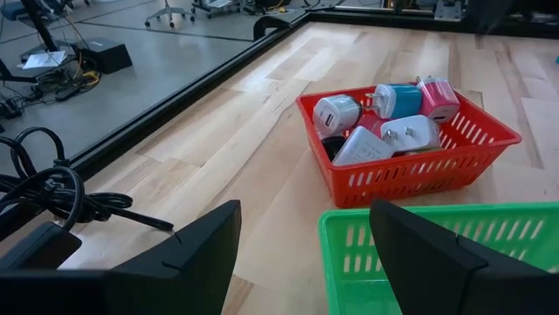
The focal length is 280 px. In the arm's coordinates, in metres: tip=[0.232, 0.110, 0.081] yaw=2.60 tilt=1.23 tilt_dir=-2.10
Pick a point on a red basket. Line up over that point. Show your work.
Red basket: pixel (390, 178)
Where the gripper would land: below the picture
Gap right in the picture ~ 0.069 m
Gap up in the picture ~ 0.085 m
Picture right, in the arm's axes = (cos(yaw), sin(yaw)) = (cos(2.60), sin(2.60)) = (-0.857, 0.516)
Picture up, in the arm's axes = (-sin(yaw), cos(yaw)) = (-0.516, -0.857)
Move = gap right * picture right + gap up * picture up = 0.069 * (-0.857, 0.516) + 0.085 * (-0.516, -0.857) = (-0.103, -0.037) m
New position = tip + move = (0.232, 0.110) + (-0.103, -0.037) = (0.129, 0.073) m
Distance to move = sqrt((-0.103)**2 + (-0.037)**2) = 0.109 m
Already lined up (within 0.02 m)? 0.109 >= 0.02, so no
